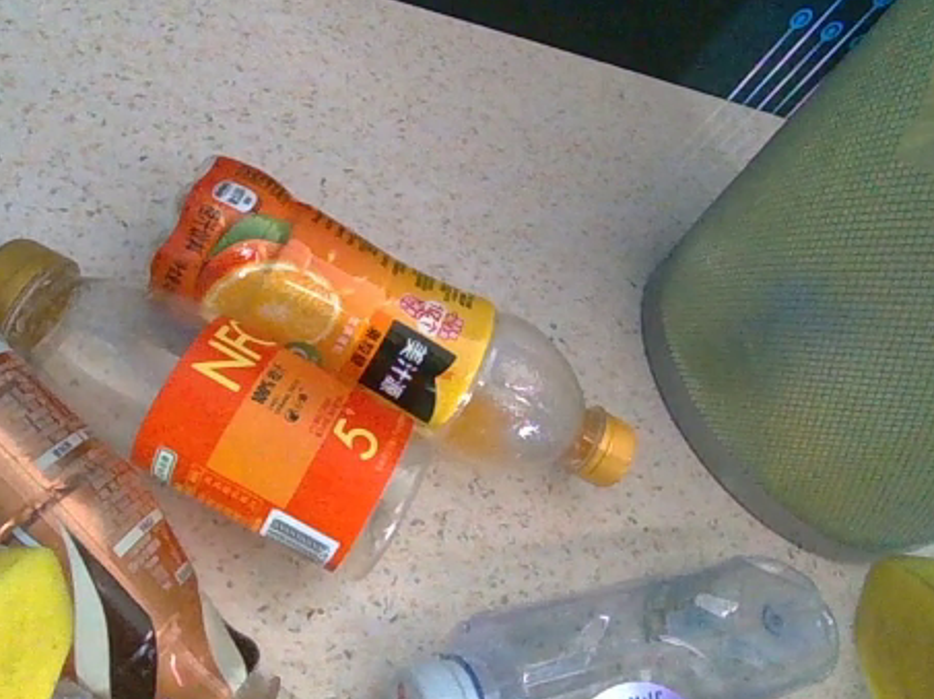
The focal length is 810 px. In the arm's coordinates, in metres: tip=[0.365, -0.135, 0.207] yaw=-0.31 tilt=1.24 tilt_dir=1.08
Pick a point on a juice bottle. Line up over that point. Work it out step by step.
Juice bottle: at (269, 260)
Spot straight below the gripper: below the picture
Gap right in the picture ≈ -0.009 m
Gap up in the picture ≈ 0.162 m
Picture right, in the arm's axes = (cos(yaw), sin(yaw)) = (cos(-0.31), sin(-0.31)) = (0.952, -0.305)
Picture up, in the arm's axes = (-sin(yaw), cos(yaw)) = (0.305, 0.952)
Move = gap right × picture right + gap up × picture up = -0.009 × (0.952, -0.305) + 0.162 × (0.305, 0.952) = (0.041, 0.157) m
Goal = tip + move = (0.365, -0.135) + (0.041, 0.157) = (0.406, 0.022) m
Length of the move = √(0.041² + 0.157²) = 0.162 m
Lined up before moving (within 0.02 m)? 0.162 ≥ 0.02, so no
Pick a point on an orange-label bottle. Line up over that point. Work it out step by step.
Orange-label bottle: at (250, 429)
Spot straight below the gripper: below the picture
Gap right in the picture ≈ -0.002 m
Gap up in the picture ≈ 0.096 m
Picture right, in the arm's axes = (cos(yaw), sin(yaw)) = (cos(-0.31), sin(-0.31)) = (0.952, -0.305)
Picture up, in the arm's axes = (-sin(yaw), cos(yaw)) = (0.305, 0.952)
Move = gap right × picture right + gap up × picture up = -0.002 × (0.952, -0.305) + 0.096 × (0.305, 0.952) = (0.027, 0.092) m
Goal = tip + move = (0.365, -0.135) + (0.027, 0.092) = (0.392, -0.043) m
Length of the move = √(0.027² + 0.092²) = 0.096 m
Lined up before moving (within 0.02 m)? 0.096 ≥ 0.02, so no
